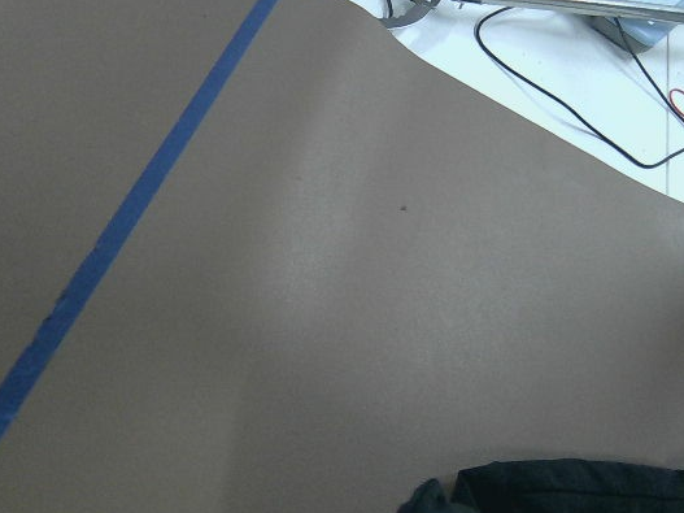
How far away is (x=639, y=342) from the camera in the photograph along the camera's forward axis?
349 millimetres

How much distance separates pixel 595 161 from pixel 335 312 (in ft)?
0.756

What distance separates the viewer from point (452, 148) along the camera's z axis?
1.189 feet

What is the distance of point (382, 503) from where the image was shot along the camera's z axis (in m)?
0.259

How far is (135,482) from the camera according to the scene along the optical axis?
0.757ft

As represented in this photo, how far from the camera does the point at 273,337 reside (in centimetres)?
27.3

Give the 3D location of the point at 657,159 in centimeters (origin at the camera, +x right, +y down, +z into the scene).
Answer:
(32.9, -10.2, 61.5)

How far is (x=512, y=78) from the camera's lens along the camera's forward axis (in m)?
0.585

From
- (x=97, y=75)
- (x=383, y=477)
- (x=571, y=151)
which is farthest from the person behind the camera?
(x=571, y=151)

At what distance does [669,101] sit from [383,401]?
0.578 meters

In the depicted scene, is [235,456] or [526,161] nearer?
[235,456]

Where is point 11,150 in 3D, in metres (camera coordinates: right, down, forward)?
(-0.144, -0.046, 0.267)

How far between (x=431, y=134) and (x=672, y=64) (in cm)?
51.3

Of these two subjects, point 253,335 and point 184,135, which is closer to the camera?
point 253,335

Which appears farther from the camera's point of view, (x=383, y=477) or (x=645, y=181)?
(x=645, y=181)

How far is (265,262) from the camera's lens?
287mm

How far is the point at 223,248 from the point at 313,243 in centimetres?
4.4

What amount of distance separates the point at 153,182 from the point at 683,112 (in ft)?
2.052

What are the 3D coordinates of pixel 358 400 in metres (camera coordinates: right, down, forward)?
(0.008, 0.065, 0.275)

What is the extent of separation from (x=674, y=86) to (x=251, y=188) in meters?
0.602

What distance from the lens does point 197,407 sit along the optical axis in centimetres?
25.0

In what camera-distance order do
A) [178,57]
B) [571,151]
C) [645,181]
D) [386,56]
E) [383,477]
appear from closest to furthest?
[383,477], [178,57], [386,56], [571,151], [645,181]

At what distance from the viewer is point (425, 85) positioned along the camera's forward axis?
37.7cm
